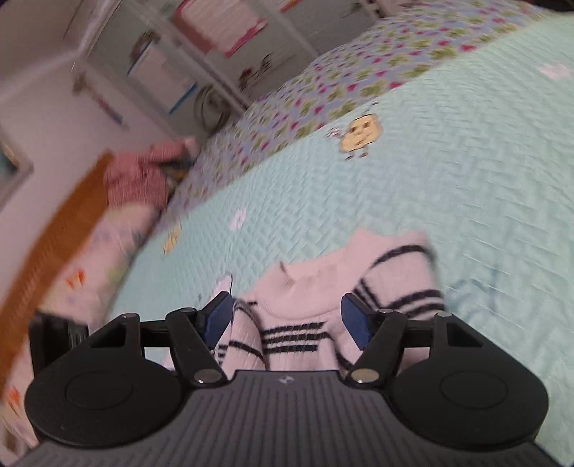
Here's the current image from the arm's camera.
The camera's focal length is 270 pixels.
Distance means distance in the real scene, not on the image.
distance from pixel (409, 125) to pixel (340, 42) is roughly 1765mm
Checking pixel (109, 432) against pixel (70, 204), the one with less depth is pixel (109, 432).
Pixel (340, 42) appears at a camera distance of 1550mm.
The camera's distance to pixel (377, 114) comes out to 387mm.
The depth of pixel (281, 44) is 1612mm.
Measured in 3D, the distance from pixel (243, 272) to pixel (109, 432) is 339mm.
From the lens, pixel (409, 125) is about 314mm away.
